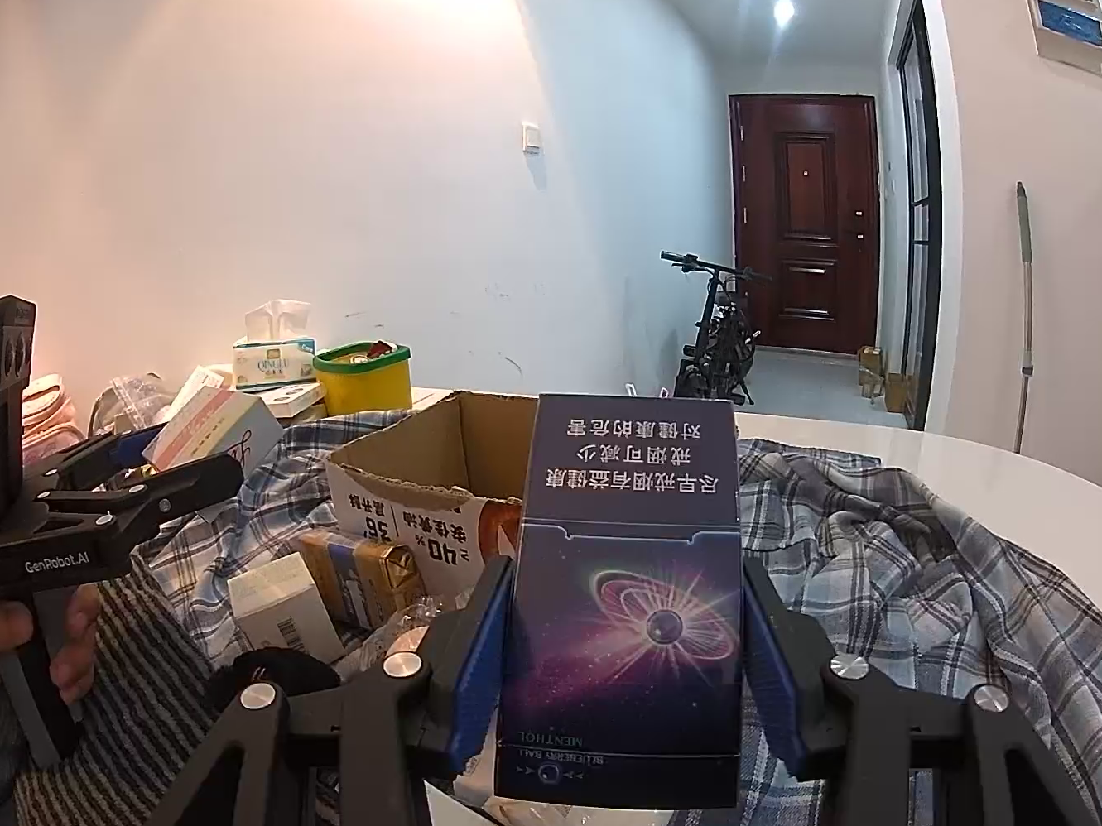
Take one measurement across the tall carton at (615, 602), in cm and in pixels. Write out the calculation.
True size ≈ 4.9 cm
Endpoints: (513, 598), (743, 607)
Apparent size = sqrt((743 - 513)^2 + (607 - 598)^2) = 230 px
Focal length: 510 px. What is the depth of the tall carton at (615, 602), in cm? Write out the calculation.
Distance = focal length * true size / apparent size = 510 * 4.9 / 230 = 10.9 cm
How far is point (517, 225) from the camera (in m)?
1.362
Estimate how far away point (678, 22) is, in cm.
229.4
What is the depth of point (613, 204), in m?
1.888
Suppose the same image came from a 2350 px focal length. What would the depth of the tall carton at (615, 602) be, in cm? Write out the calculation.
Distance = focal length * true size / apparent size = 2350 * 4.9 / 230 = 50.1 cm
